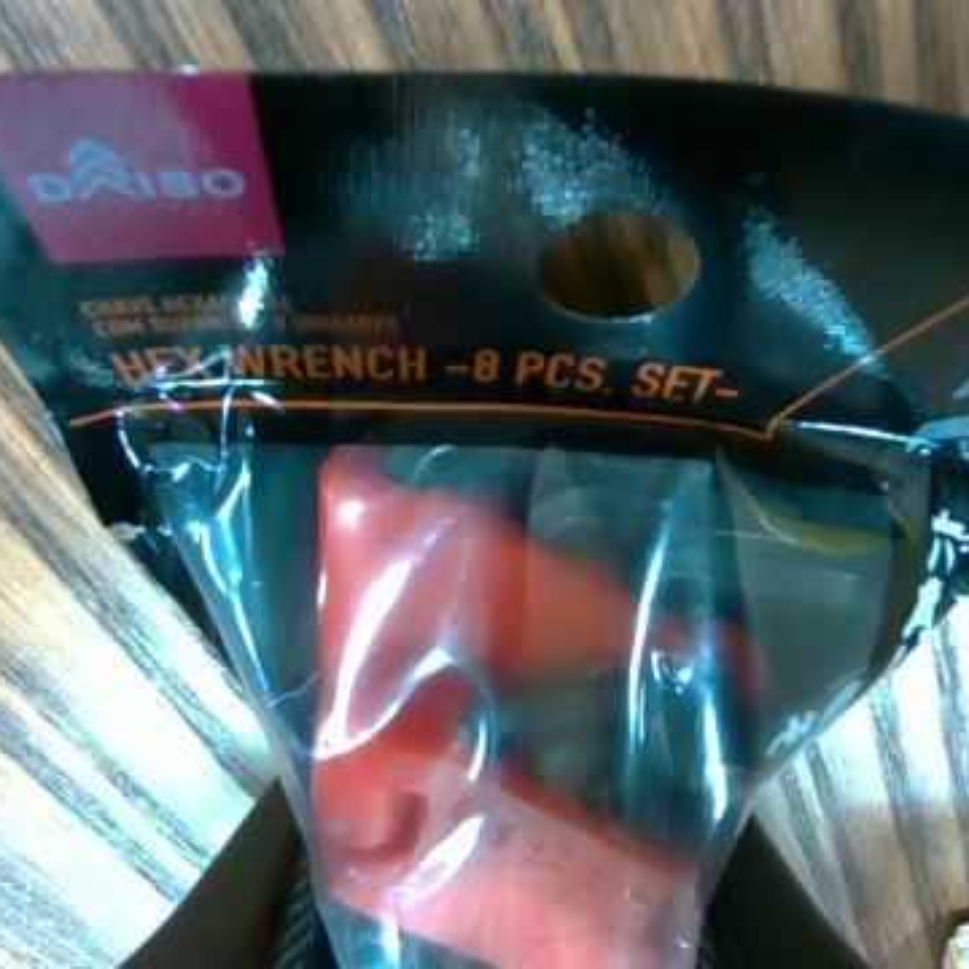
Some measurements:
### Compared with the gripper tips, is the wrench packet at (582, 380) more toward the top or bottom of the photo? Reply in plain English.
The wrench packet at (582, 380) is nearer the top of the photo than the gripper tips.

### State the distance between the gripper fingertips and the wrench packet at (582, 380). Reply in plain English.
The wrench packet at (582, 380) is located 5.4 cm from the end effector's fingertips.

